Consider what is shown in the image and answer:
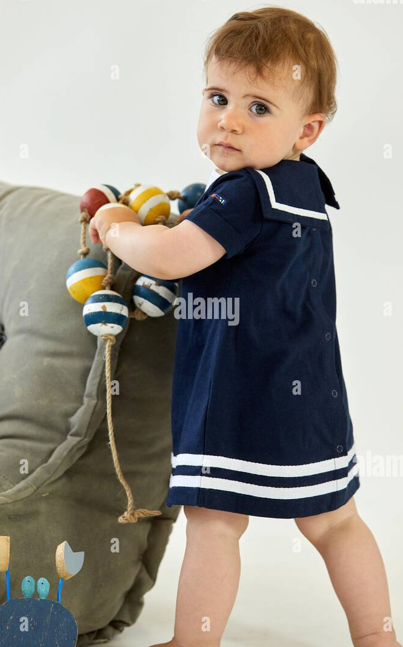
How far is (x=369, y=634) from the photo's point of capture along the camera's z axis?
148cm

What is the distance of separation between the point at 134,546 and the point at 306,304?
506 mm

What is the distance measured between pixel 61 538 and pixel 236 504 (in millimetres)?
297

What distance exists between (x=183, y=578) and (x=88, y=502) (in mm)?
221

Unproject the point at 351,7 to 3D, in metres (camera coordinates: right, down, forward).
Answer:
(0.36, -0.77, 2.36)

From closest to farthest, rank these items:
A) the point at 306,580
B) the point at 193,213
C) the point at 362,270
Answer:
the point at 193,213 < the point at 306,580 < the point at 362,270

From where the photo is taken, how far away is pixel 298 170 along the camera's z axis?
1.45 m

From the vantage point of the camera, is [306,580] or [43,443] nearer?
[43,443]

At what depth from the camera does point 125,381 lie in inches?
61.5

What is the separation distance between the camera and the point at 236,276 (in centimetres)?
141

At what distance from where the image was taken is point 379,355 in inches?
94.8

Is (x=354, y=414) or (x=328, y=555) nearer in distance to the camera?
(x=328, y=555)

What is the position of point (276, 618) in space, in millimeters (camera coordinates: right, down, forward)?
(133, 526, 1722)

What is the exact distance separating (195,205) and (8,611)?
27.6 inches

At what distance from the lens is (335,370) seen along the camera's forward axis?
1.50 metres

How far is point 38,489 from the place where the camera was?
57.8 inches

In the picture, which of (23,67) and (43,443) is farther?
(23,67)

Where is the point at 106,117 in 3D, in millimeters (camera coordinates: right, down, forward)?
(-255, -555, 2633)

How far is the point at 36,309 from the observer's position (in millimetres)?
1623

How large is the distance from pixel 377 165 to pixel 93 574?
50.4 inches

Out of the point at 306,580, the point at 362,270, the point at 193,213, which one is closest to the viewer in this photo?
the point at 193,213

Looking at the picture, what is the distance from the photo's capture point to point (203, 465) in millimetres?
1384

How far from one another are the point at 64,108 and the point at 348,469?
156 cm
